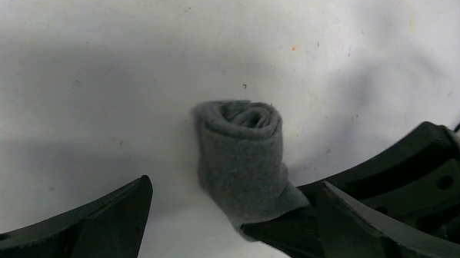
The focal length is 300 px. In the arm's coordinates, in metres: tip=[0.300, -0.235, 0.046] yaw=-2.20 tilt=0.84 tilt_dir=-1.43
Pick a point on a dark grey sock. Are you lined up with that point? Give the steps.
Dark grey sock: pixel (241, 170)
Going straight down, the gripper lands at: (217, 177)
Gap right in the picture ≈ 0.009 m
Gap up in the picture ≈ 0.006 m
Picture right, in the arm's axes = (cos(yaw), sin(yaw)) = (cos(-2.20), sin(-2.20)) = (-0.589, -0.808)
Picture up, in the arm's axes = (-sin(yaw), cos(yaw)) = (0.808, -0.589)
Move = gap right × picture right + gap up × picture up = 0.009 × (-0.589, -0.808) + 0.006 × (0.808, -0.589) = (0.000, -0.011) m
Goal = tip + move = (0.300, -0.235) + (0.000, -0.011) = (0.300, -0.246) m
Distance to move = √(0.000² + (-0.011)²) = 0.011 m
Lined up (within 0.02 m)? 0.011 < 0.02, so yes
